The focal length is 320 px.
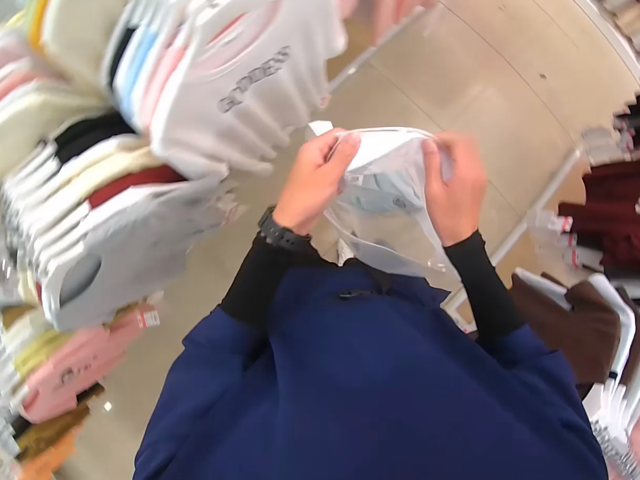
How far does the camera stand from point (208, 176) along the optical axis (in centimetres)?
58.4

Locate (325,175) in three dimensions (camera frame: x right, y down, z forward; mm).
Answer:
(6, -68, 332)

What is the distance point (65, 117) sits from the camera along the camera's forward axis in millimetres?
444

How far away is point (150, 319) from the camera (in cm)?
95.0

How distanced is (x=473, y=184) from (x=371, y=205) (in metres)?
0.376

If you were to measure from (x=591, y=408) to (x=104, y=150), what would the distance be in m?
0.963

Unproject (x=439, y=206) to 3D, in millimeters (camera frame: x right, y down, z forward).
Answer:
(128, -36, 330)

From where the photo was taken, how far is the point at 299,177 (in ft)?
1.107

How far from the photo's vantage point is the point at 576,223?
756mm

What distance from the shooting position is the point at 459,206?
1.053 ft

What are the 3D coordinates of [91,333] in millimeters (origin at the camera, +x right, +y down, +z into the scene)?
(-599, 238, 658)

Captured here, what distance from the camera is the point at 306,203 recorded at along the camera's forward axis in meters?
0.332

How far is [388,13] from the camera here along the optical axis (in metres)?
0.721

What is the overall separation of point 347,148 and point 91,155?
44.1cm

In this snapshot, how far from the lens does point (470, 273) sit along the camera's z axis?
36.5 centimetres

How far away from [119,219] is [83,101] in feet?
0.865
